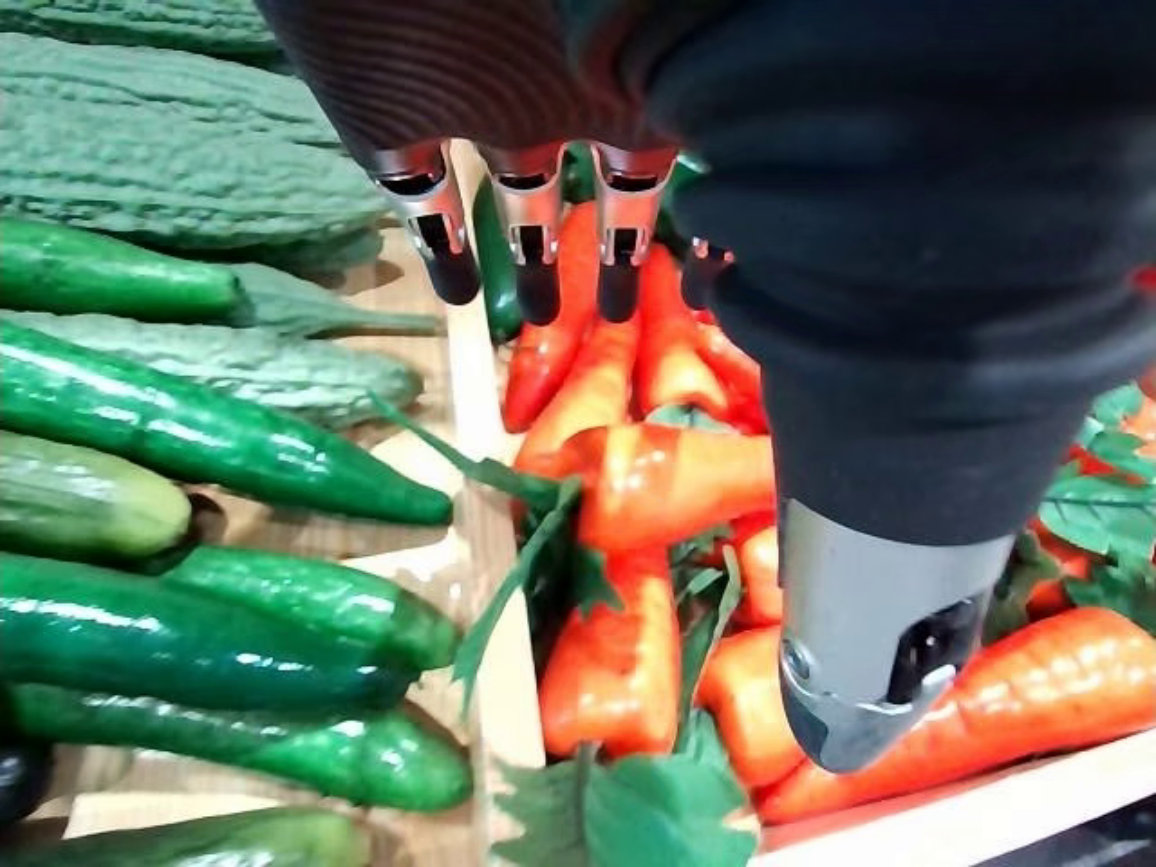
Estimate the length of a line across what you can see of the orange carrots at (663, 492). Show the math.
Actual size: about 3.9 cm
Endpoints: (654, 425), (670, 542)
Size in the image = sqrt((670 - 654)^2 + (542 - 425)^2) = 118 px
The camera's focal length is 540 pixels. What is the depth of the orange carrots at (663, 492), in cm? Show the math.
Distance from the camera = focal length * actual size / size in the image = 540 * 3.9 / 118 = 17.8 cm
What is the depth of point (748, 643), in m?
0.190
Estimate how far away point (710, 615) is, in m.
0.198
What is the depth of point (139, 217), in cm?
20.5
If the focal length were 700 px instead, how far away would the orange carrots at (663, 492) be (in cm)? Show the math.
Distance from the camera = focal length * actual size / size in the image = 700 * 3.9 / 118 = 23.1 cm
